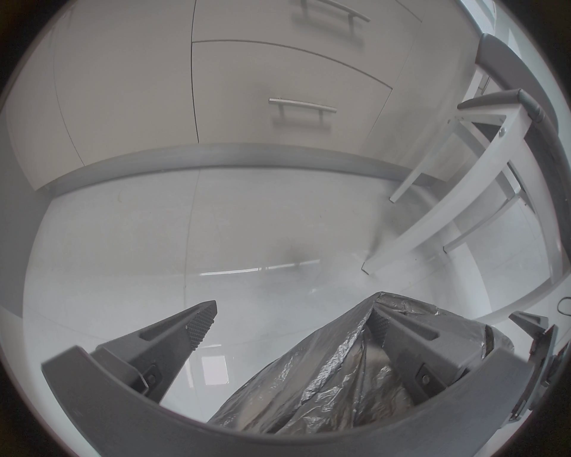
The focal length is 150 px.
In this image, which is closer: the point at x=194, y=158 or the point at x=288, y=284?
the point at x=288, y=284

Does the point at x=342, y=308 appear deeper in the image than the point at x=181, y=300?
yes

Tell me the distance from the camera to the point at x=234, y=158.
427 mm

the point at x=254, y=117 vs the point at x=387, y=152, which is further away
the point at x=387, y=152

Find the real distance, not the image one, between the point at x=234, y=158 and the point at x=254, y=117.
164 mm

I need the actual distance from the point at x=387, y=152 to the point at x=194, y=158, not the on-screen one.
628 mm

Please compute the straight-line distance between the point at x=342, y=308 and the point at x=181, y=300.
311 mm

